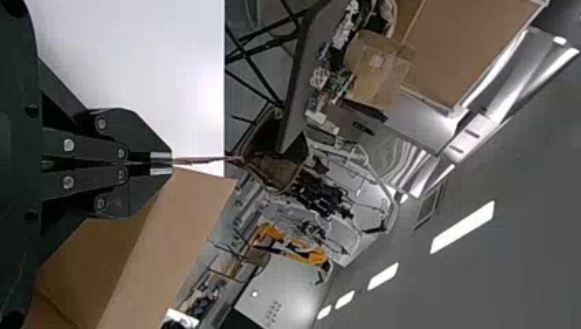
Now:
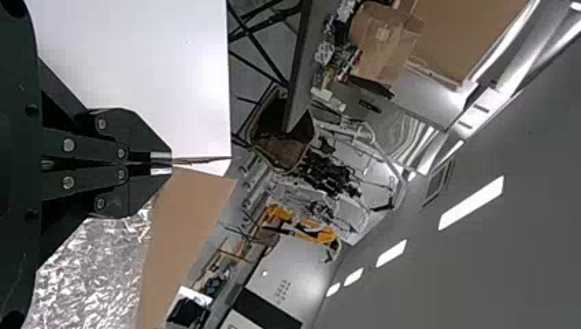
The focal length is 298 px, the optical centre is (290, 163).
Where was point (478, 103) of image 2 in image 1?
[469, 128]
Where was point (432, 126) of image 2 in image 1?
[424, 150]
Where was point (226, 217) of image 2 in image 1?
[216, 236]
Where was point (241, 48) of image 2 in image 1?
[238, 69]
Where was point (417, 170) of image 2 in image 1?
[409, 193]
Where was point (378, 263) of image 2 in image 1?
[370, 286]
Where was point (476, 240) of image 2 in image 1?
[467, 265]
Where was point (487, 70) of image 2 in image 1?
[476, 97]
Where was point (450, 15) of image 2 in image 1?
[441, 45]
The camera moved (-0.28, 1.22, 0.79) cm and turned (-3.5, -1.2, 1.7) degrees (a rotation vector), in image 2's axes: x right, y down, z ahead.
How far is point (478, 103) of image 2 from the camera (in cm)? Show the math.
In image 1: (469, 128)
Lens distortion: small
With the camera's turn undone = (469, 128) rotated by (3.5, 1.2, -1.7) degrees = (478, 103)
Shift in x = 478 - 478 = 0 px, too small to triangulate
Estimated depth: about 363.2 cm
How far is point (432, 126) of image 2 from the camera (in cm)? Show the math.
In image 1: (424, 150)
Lens distortion: small
With the camera's turn undone = (424, 150) rotated by (3.5, 1.2, -1.7) degrees = (432, 127)
Shift in y = 127 - 126 = 1 px, too small to triangulate
Estimated depth: about 420.5 cm
